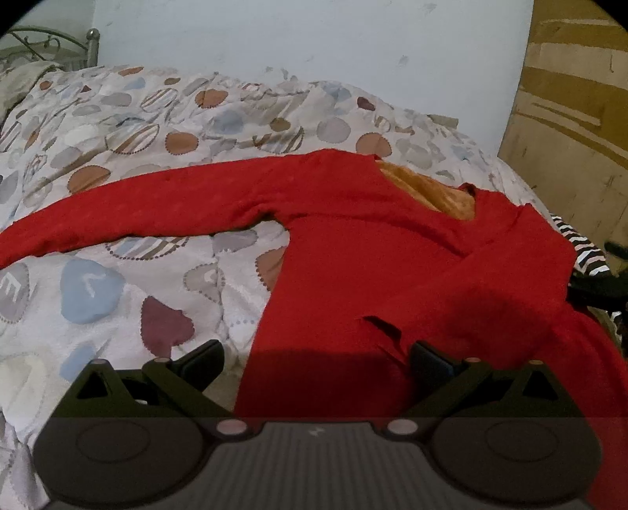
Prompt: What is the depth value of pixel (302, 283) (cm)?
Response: 20.3 cm

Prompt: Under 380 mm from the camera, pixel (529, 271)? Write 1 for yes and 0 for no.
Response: 1

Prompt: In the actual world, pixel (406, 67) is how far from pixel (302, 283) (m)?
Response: 1.335 m

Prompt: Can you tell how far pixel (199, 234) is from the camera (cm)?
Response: 25.1 cm

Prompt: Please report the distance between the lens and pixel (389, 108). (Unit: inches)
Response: 22.0 in

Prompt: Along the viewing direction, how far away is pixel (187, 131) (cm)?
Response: 38.1 cm

